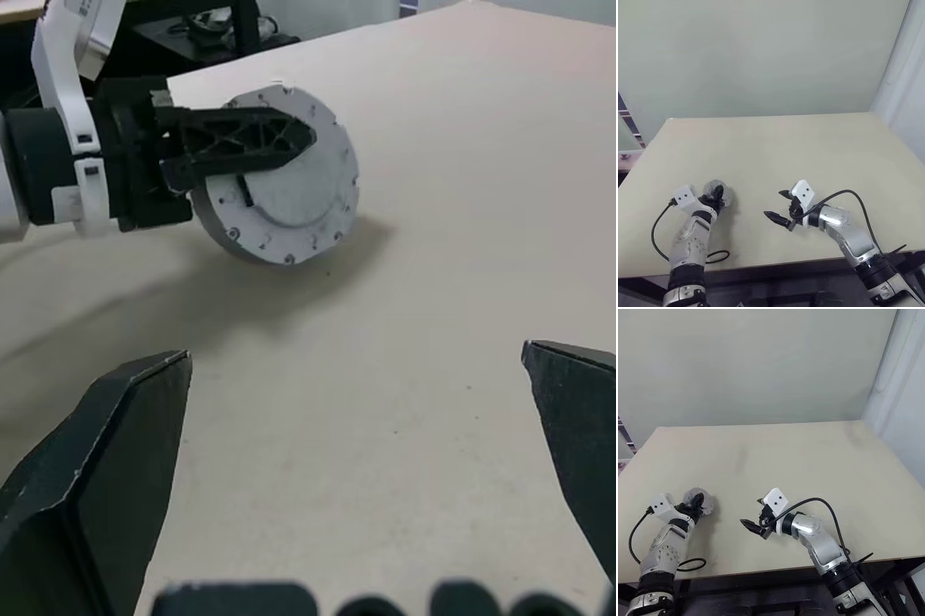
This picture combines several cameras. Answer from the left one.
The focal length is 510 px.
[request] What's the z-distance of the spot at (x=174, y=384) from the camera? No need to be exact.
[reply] About 0.09 m.
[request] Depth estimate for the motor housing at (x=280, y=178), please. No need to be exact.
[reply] About 0.24 m.
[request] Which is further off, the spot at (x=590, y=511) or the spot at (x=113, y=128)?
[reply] The spot at (x=113, y=128).
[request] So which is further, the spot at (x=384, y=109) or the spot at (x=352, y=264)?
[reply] The spot at (x=384, y=109).
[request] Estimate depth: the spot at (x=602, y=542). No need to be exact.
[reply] About 0.08 m.
